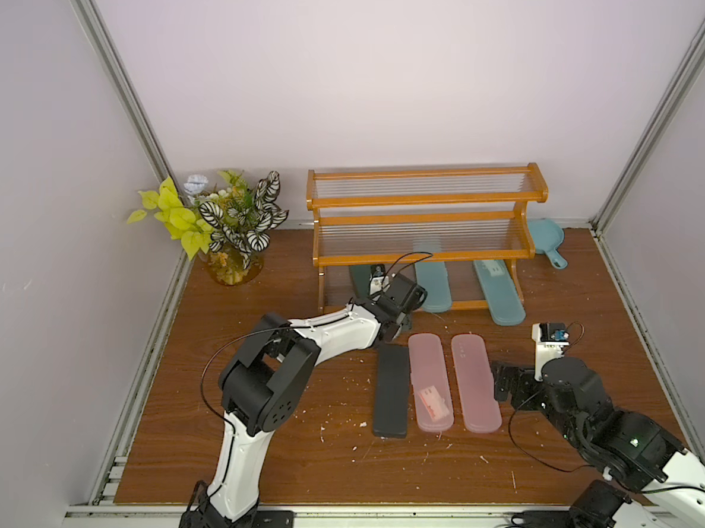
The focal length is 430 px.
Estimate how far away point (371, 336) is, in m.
0.699
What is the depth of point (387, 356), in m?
0.971
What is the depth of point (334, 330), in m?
0.615
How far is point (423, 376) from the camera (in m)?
0.926
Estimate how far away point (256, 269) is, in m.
1.139
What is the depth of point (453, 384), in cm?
92.4
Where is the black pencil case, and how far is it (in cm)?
(392, 371), 92.4 cm
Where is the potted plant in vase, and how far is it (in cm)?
(228, 218), 90.4 cm
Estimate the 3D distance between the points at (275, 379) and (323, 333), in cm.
9.2
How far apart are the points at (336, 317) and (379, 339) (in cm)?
10.7
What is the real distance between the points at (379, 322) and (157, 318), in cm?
69.1
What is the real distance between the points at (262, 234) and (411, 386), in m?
0.453
